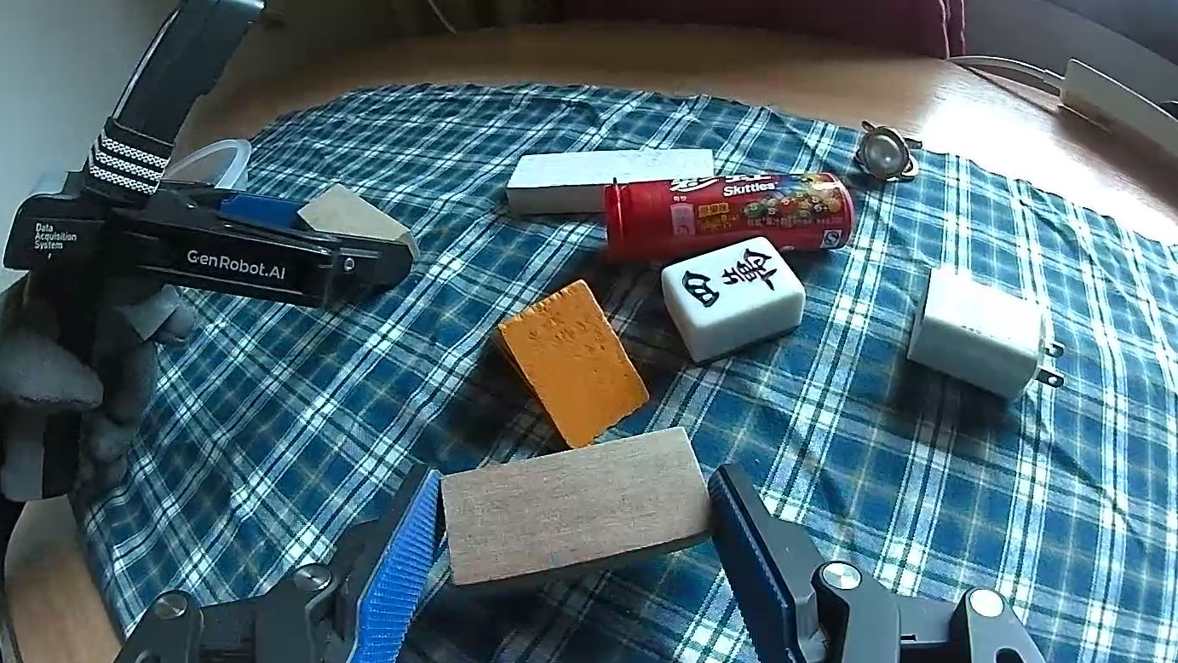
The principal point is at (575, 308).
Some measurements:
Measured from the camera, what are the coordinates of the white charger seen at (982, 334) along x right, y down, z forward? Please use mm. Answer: (120, -1, 123)
